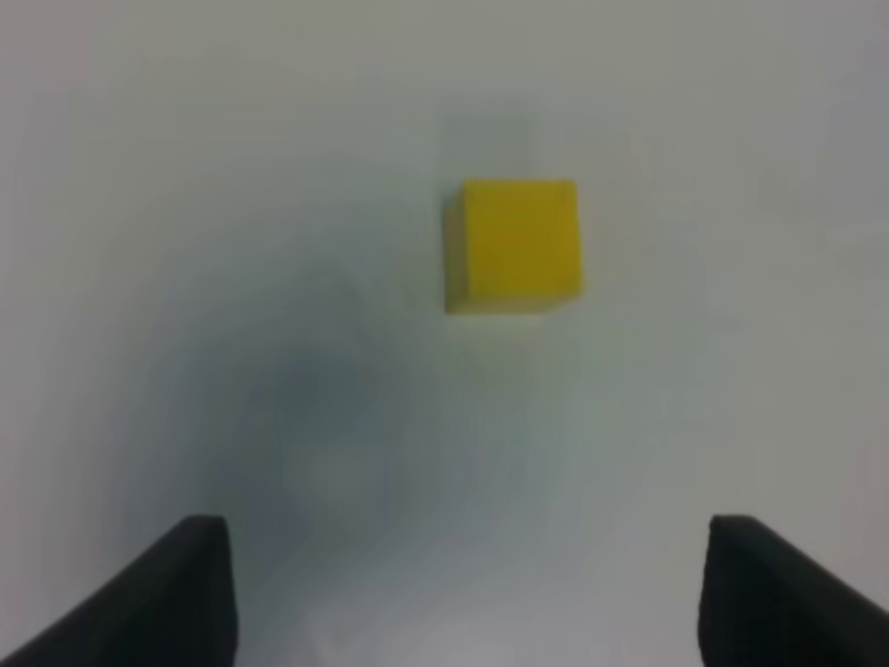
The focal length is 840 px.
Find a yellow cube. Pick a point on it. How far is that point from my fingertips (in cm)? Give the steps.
Where the fingertips would meet: at (475, 544), depth ≈ 12.4 cm
Yellow cube: at (514, 260), depth ≈ 27.5 cm
Ahead = object depth - fingertip depth = 27.5 - 12.4 = 15.1 cm
Right of the fingertips ≈ 1.7 cm
Down from the fingertips ≈ -5.6 cm
Straight-line distance = √(ahead² + right² + down²) = √(15.1² + 1.7² + (-5.6)²) = 16.2 cm
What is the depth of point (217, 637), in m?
0.114
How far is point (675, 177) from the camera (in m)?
0.335
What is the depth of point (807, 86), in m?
0.354
